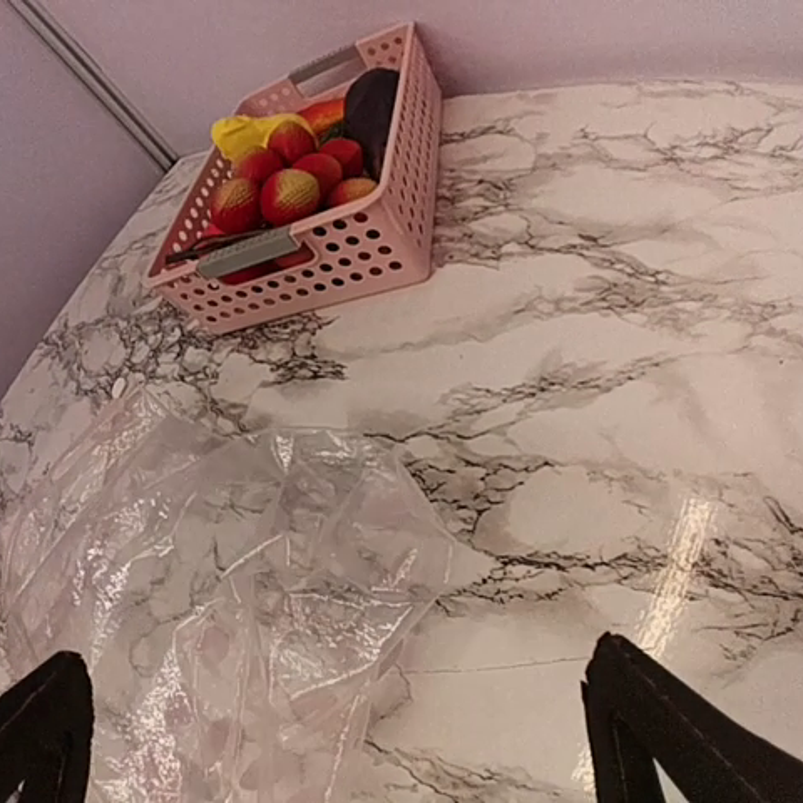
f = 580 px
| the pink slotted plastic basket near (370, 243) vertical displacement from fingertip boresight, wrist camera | 19mm up |
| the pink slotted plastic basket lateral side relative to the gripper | Right |
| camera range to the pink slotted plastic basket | 352mm |
